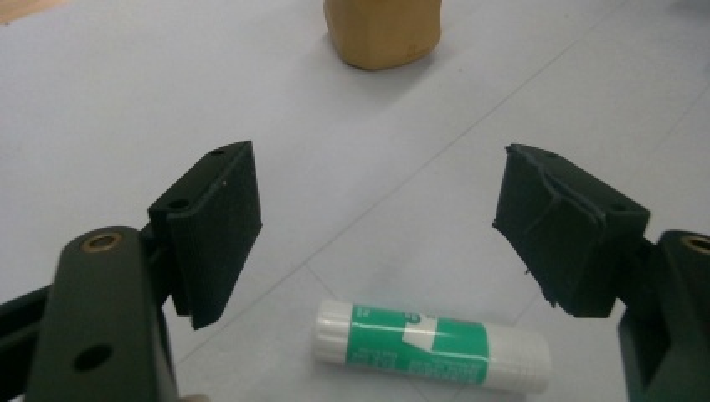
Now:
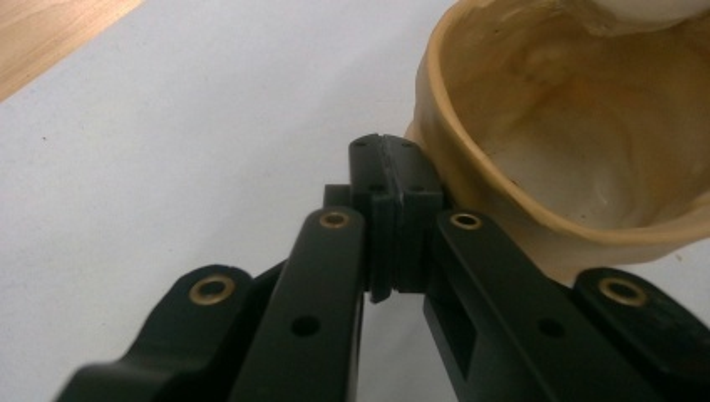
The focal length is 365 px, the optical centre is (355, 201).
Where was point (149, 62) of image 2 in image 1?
out of view
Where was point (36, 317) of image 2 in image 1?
[134, 61]
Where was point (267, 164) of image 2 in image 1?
[264, 19]
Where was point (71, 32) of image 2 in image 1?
out of view
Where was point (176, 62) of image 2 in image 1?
out of view
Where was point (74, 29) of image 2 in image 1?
out of view
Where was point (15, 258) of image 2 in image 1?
[126, 39]
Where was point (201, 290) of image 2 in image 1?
on the gripper
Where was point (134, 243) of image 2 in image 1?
[189, 40]
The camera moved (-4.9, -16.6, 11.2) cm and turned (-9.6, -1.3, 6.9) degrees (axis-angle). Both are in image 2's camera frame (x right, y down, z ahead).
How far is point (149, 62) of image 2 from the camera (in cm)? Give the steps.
Match in image 1: out of view, so can't triangulate
Estimated depth ≈ 17.3 cm
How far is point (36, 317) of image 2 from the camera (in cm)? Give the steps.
Match in image 1: (134, 61)
Lens distortion: small
With the camera's turn undone = (134, 61) rotated by (9.6, 1.3, -6.9) degrees = (109, 18)
Parallax in y = 18 − 317 = -299 px
Pixels from centre = 18 − 201 = -183 px
Depth = (focal length × move down − pixels from centre × move ahead) ÷ parallax = (365 × (-16.6) − (-183) × 11.2) ÷ (-299) = (-6059 − (-2049.6)) ÷ (-299) = -4009.4 ÷ (-299) = 13.4 cm
